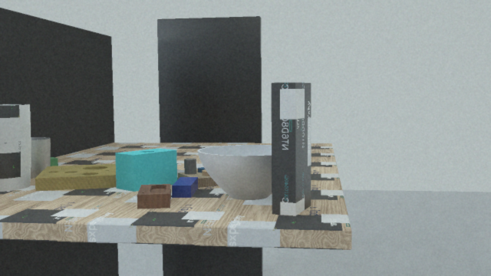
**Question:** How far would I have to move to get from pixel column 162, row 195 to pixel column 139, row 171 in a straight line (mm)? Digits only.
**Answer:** 183

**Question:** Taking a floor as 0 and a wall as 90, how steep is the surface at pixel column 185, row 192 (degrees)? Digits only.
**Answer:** 90

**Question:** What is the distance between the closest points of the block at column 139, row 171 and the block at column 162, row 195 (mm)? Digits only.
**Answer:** 68

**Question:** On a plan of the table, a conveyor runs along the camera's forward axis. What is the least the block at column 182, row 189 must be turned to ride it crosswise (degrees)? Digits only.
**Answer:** 88

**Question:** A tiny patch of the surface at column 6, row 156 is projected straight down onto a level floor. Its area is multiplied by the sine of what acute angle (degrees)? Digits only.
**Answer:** 2

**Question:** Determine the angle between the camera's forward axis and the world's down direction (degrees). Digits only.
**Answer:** 85

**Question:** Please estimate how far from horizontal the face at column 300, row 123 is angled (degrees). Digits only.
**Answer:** 90

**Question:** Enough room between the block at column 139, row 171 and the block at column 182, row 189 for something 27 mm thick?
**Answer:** Yes

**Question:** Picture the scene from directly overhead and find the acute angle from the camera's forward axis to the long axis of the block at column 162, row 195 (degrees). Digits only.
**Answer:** 7

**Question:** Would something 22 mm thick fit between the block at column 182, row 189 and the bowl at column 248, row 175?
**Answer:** Yes

